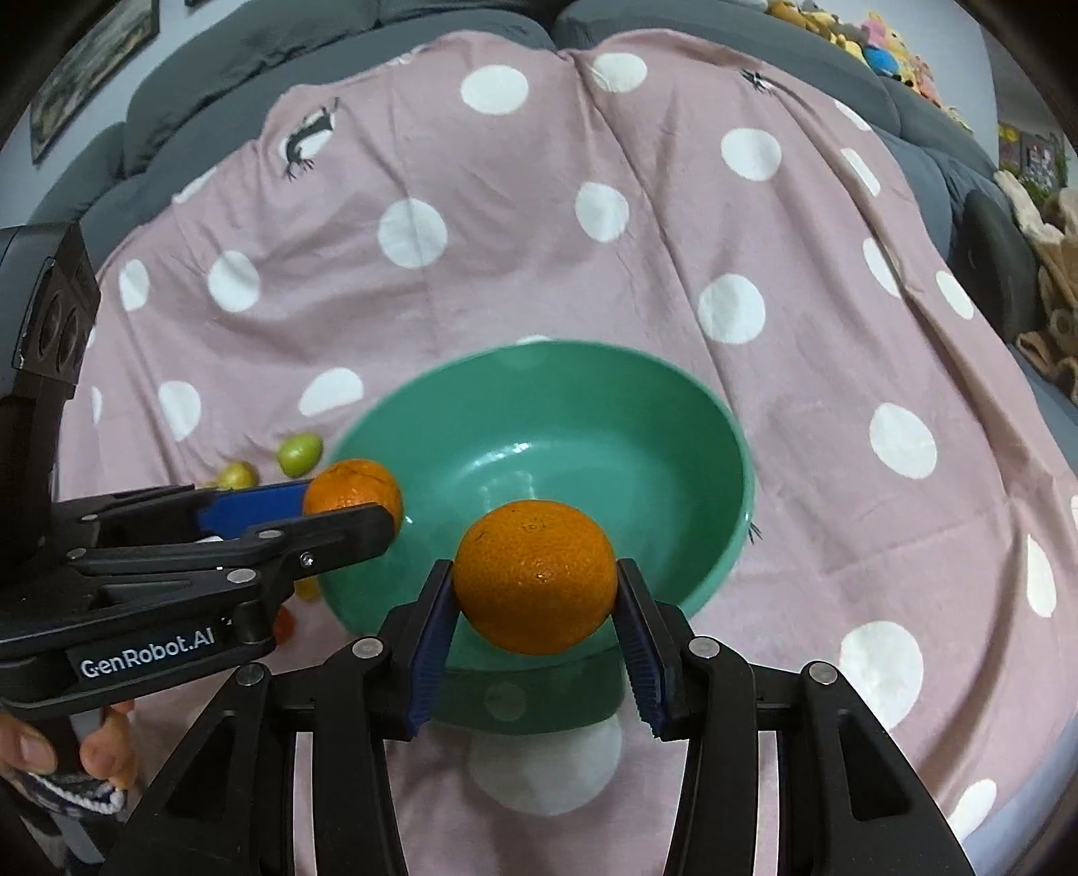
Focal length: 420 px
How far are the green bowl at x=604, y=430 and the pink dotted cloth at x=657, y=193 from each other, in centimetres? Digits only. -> 27.8
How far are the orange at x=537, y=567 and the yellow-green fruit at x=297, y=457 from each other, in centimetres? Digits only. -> 30.9
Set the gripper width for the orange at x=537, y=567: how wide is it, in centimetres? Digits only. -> 4.2
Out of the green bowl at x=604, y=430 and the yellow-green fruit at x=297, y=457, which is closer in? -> green bowl
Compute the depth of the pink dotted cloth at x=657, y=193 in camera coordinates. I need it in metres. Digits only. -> 0.351
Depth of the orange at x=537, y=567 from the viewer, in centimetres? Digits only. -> 9.5
